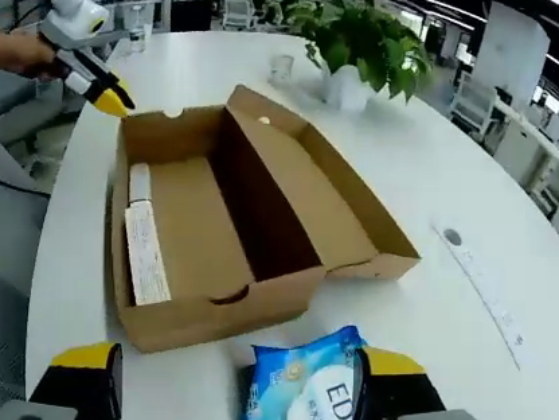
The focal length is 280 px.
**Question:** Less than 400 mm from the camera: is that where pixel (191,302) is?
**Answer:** Yes

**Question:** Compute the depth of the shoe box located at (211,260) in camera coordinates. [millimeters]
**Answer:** 296 mm, roughly.

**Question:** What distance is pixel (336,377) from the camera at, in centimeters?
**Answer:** About 19.9 cm from the camera.

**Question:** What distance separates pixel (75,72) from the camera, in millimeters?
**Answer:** Roughly 249 mm.

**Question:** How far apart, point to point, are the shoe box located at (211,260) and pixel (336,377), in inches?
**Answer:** That's roughly 6.9 in.

